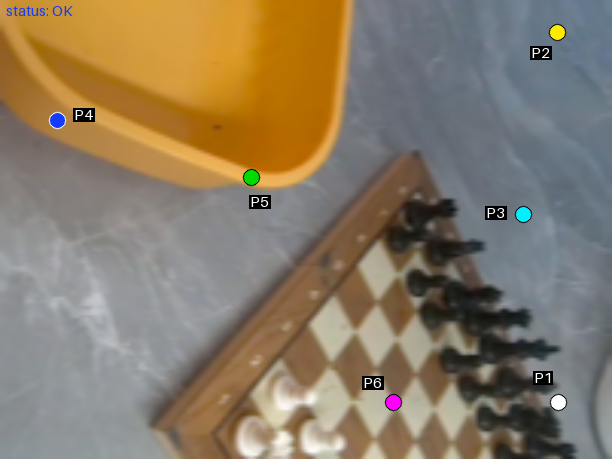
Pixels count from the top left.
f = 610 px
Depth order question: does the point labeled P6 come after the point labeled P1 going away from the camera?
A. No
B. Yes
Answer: A
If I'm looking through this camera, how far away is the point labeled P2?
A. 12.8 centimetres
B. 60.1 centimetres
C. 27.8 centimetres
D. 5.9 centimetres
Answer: B
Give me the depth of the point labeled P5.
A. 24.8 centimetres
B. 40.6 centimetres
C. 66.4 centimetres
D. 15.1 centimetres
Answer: A
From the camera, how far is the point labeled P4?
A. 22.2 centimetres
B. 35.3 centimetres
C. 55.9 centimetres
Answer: A
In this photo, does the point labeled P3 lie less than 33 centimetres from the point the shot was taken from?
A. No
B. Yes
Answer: A
